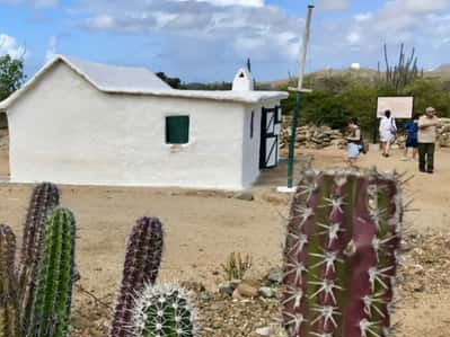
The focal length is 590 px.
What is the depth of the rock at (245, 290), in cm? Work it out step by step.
Edges: (235, 288), (258, 293)
Physical size ≈ 22.1 cm
Apparent size = √((258 - 235)² + (293 - 288)²) = 24 px
Depth = focal length × physical size / apparent size = 590 × 22.1 / 24 = 543.3 cm
